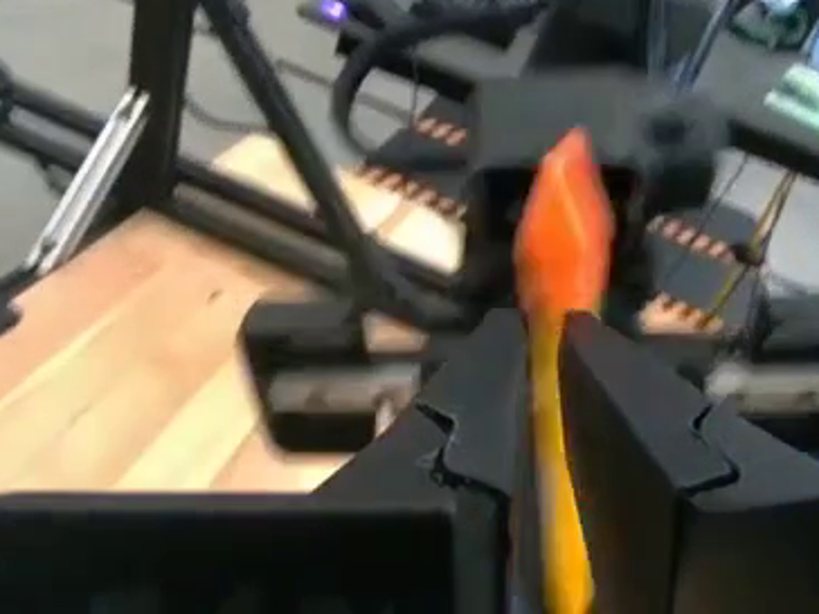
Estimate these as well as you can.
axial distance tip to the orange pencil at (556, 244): 3.9 centimeters
